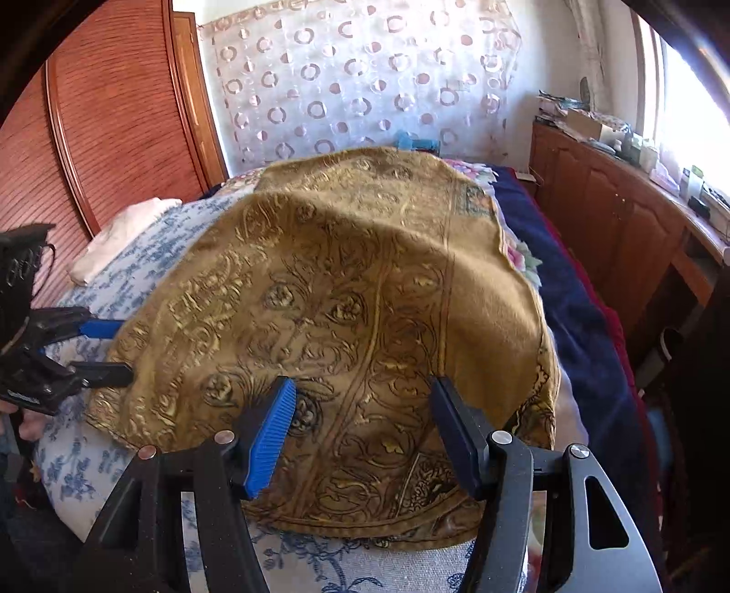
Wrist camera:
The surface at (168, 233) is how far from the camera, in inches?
15.4 inches
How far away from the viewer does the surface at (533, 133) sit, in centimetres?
143.5 centimetres
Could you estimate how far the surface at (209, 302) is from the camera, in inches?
7.4 inches
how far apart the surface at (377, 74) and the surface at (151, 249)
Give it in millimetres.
1863 millimetres
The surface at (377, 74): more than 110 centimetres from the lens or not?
yes
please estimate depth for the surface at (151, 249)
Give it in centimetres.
36.1 centimetres
